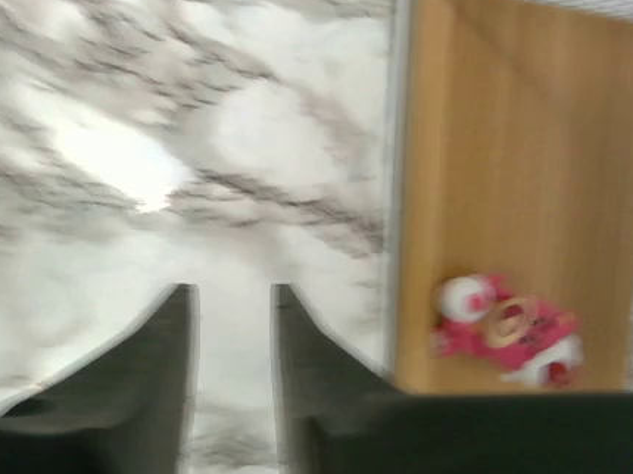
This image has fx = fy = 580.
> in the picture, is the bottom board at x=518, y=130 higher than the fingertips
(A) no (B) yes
B
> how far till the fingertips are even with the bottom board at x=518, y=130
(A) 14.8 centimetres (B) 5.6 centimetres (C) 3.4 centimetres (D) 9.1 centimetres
A
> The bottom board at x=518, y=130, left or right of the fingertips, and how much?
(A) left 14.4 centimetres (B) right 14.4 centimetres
B
